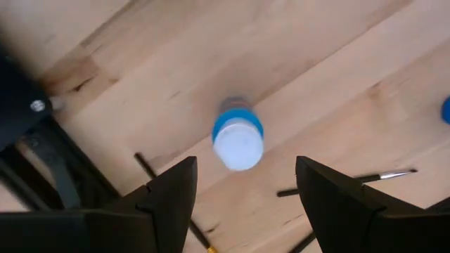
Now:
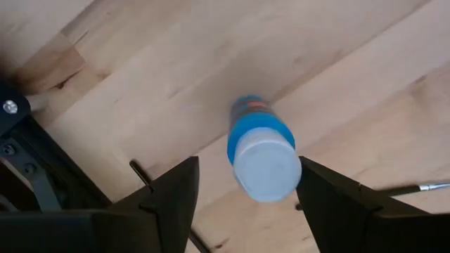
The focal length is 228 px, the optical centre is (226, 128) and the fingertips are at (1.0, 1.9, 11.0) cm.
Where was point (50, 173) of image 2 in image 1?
[67, 162]
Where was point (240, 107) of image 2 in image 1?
[226, 105]
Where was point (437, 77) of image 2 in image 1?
[389, 83]
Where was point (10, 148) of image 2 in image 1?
[35, 141]
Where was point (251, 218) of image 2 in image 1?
[239, 204]
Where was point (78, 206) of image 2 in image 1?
[90, 193]
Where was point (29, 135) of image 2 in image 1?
[49, 131]
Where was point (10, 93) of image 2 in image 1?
[38, 94]
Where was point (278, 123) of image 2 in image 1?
[254, 118]
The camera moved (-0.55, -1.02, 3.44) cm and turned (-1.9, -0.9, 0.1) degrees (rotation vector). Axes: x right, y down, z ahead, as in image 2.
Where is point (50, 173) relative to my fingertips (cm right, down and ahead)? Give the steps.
In image 1: (67, 162)
Lens distortion: small
With the camera's turn undone = (67, 162) rotated by (1.9, 0.9, -0.1) degrees = (73, 154)
Disparity in x = 73 - 50 = 23 px
Pixels from centre = 73 - 226 = -153 px
Depth = (focal length * move right - pixels from centre * move ahead) / disparity = (228 * (-0.55) - (-153) * 3.44) / 23 = (-125.4 - (-526.32)) / 23 = 400.92 / 23 = 17.4 cm
Right of the camera ~ -13.6 cm
Down from the camera ~ 3.5 cm
From the fingertips = (right, down, depth) - fingertips = (-13.6, 3.5, 17.4) - (1.0, 1.9, 11.0) = (-14.6, 1.6, 6.4) cm
Between the fingers? no
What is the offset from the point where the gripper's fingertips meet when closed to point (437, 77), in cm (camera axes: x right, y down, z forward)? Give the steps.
In image 1: (389, 83)
Lens distortion: small
With the camera's turn undone = (389, 83) rotated by (1.9, 0.9, -0.1) degrees = (396, 74)
Disparity in x = 396 - 437 = -41 px
Pixels from centre = 396 - 226 = 170 px
Depth = (focal length * move right - pixels from centre * move ahead) / disparity = (228 * (-0.55) - 170 * 3.44) / (-41) = (-125.4 - 584.8) / (-41) = -710.2 / (-41) = 17.3 cm
Right of the camera ~ 16.2 cm
Down from the camera ~ -3.9 cm
From the fingertips = (right, down, depth) - fingertips = (16.2, -3.9, 17.3) - (1.0, 1.9, 11.0) = (15.2, -5.8, 6.3) cm
Between the fingers? no
